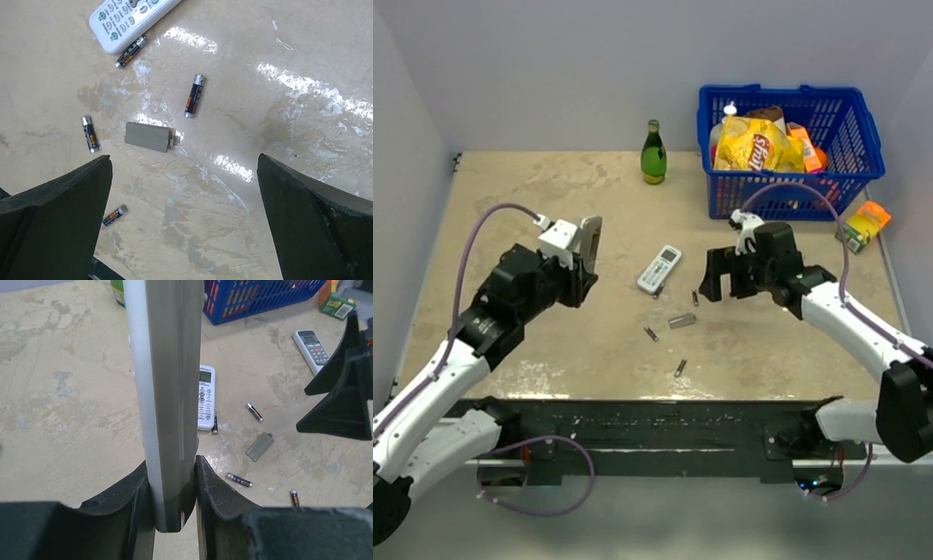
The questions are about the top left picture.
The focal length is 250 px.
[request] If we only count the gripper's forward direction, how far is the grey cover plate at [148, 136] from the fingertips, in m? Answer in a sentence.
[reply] The along-axis distance from the fingertips to the grey cover plate at [148, 136] works out to 0.085 m.
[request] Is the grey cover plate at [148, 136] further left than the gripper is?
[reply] yes
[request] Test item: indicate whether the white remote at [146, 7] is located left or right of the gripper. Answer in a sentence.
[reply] Relative to the gripper, the white remote at [146, 7] is on the left.
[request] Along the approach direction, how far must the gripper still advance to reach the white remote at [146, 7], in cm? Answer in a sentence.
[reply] The gripper's remaining advance to be level with the white remote at [146, 7] is 15.5 cm.
